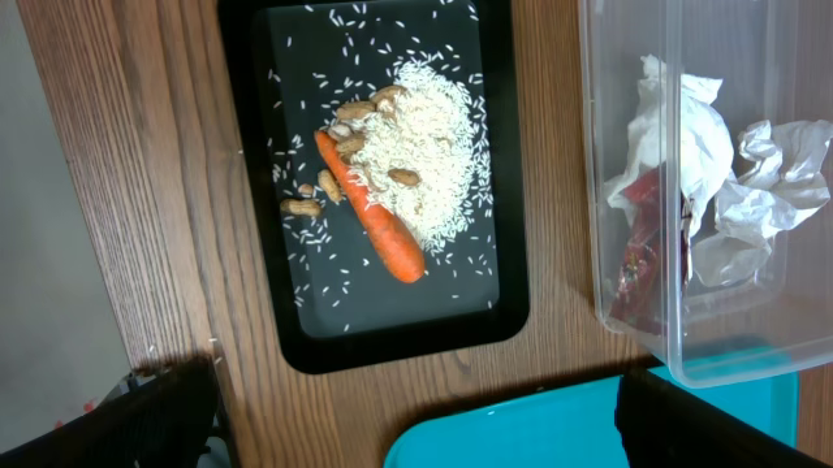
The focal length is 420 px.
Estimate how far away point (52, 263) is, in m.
0.292
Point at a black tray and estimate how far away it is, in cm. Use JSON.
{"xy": [461, 310], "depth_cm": 35.5}
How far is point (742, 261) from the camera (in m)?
0.340
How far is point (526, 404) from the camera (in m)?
0.381
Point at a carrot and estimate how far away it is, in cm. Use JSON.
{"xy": [397, 248], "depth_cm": 31.2}
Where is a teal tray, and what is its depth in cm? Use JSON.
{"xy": [544, 429], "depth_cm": 39.1}
